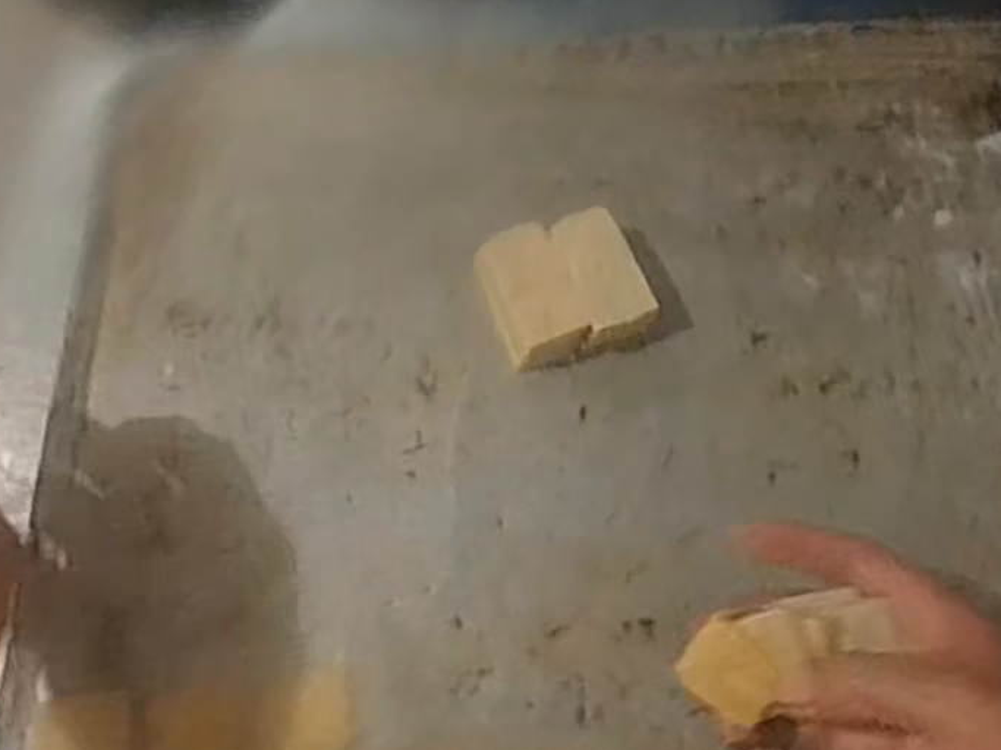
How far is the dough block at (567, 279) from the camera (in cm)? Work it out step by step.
Edges: (489, 315), (640, 262)
Actual span ≈ 7.0 cm
Span in pixels = √((640 − 489)² + (315 − 262)²) = 160 px
Focal length ≈ 1170 px
Depth = focal length × actual span / span in pixels = 1170 × 7.0 / 160 = 51.2 cm
